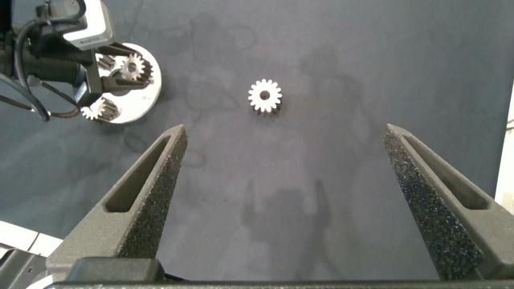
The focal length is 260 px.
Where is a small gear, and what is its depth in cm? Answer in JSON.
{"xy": [265, 97], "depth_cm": 40.8}
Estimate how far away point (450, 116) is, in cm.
39.2
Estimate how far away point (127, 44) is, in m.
0.448
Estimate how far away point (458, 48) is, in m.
0.405
